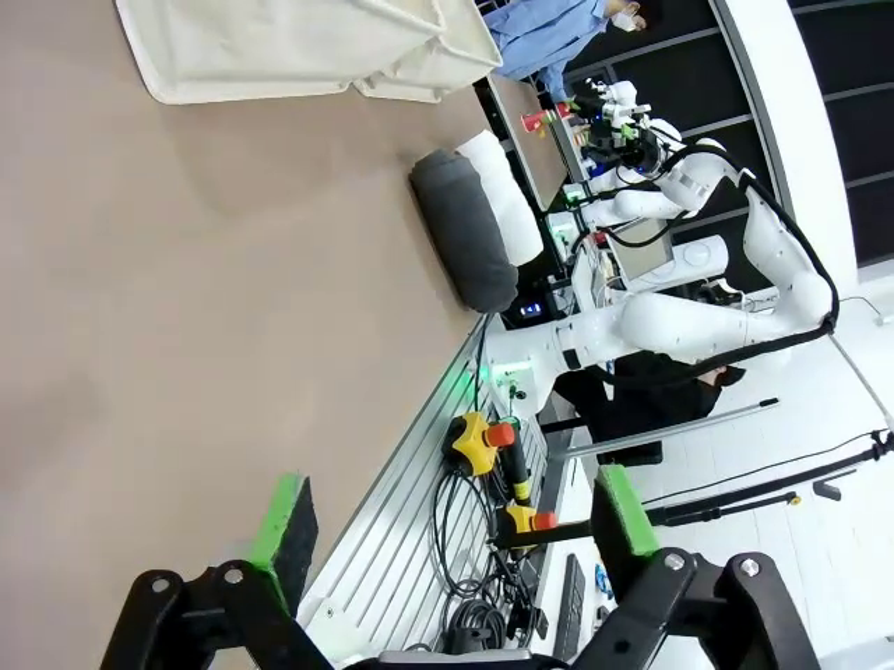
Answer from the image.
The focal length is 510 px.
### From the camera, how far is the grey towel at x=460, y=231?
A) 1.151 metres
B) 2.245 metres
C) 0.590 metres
C) 0.590 metres

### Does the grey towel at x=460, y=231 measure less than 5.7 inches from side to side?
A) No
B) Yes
B) Yes

